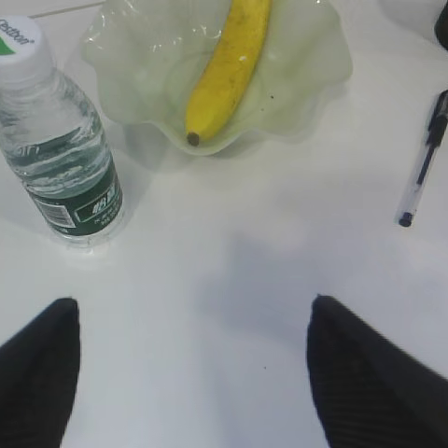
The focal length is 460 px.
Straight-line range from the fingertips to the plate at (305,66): 0.339 m.
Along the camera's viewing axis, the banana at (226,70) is 0.387 m out.
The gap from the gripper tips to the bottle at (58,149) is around 0.160 m.
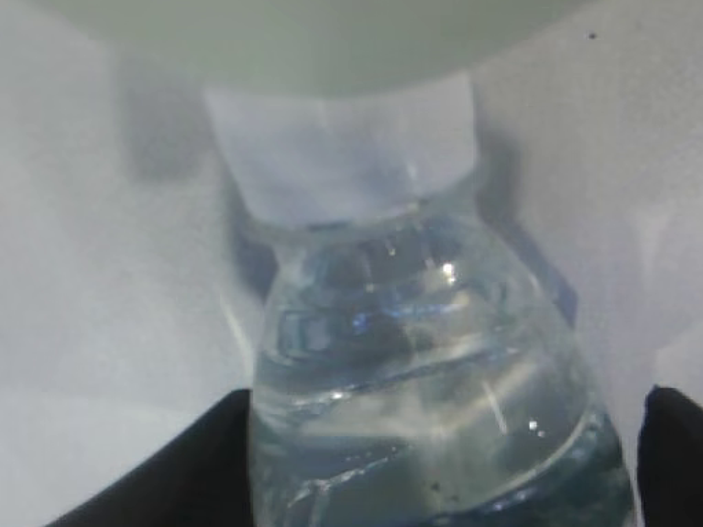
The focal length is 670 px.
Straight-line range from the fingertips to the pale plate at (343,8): 0.075 m.
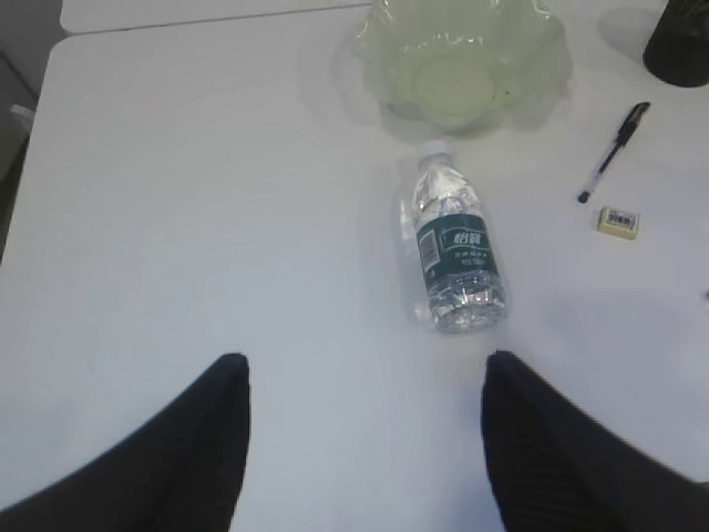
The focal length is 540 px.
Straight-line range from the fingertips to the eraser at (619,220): 0.448 m.
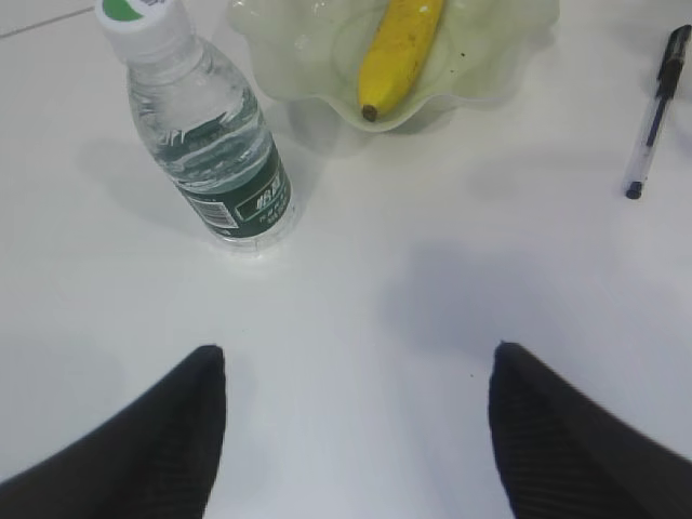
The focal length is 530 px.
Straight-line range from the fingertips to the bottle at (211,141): 0.161 m.
